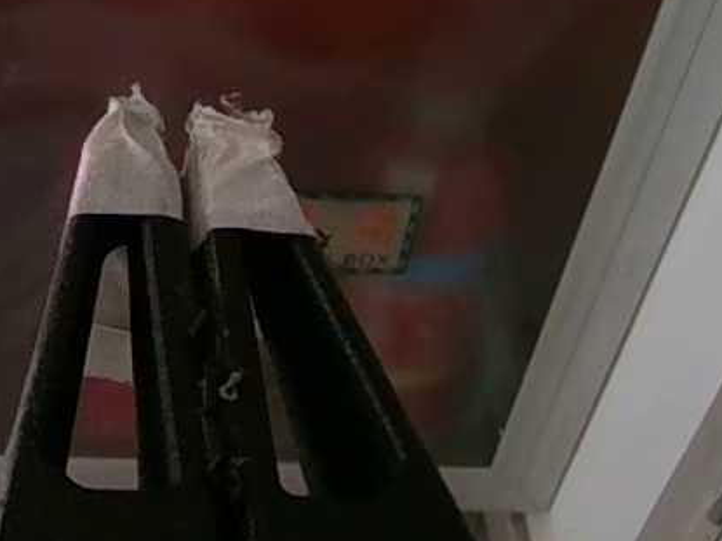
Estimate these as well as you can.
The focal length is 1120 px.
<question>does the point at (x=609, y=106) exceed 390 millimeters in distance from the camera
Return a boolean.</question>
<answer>True</answer>
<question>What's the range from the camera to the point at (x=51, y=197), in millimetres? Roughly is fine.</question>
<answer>905 millimeters</answer>
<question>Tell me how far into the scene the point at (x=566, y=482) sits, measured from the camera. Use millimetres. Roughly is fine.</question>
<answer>1205 millimeters</answer>
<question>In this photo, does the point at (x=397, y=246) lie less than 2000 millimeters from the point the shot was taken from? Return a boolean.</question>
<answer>True</answer>
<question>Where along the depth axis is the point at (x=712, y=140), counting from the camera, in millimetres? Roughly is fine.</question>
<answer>915 millimeters</answer>
